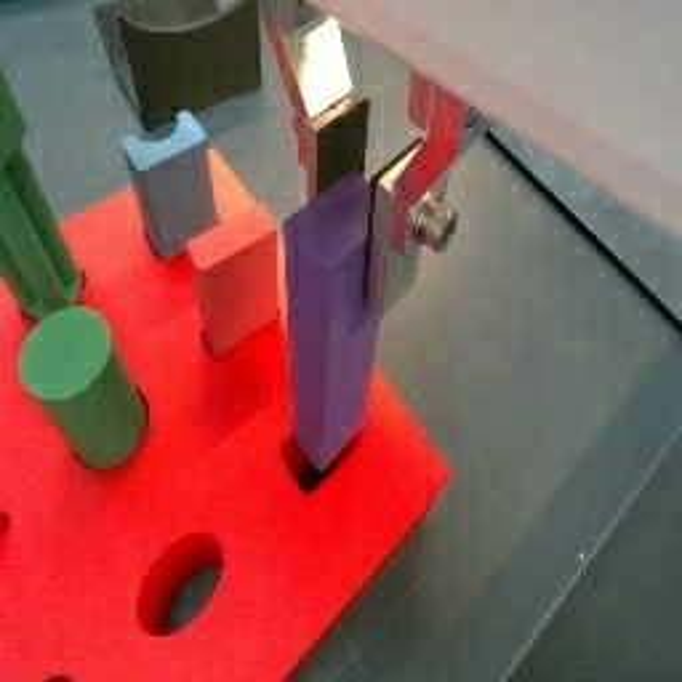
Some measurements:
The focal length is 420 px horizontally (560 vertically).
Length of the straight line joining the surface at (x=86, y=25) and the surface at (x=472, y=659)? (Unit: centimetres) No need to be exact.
I get 55 centimetres.

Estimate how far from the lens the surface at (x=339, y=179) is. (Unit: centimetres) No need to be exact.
The depth is 14 centimetres.

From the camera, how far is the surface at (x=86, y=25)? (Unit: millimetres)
Roughly 435 millimetres from the viewpoint.

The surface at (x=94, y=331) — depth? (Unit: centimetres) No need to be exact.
Roughly 16 centimetres from the viewpoint.

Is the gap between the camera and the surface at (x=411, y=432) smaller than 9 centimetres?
No

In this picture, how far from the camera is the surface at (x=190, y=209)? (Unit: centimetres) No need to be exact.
The surface at (x=190, y=209) sits about 24 centimetres away.

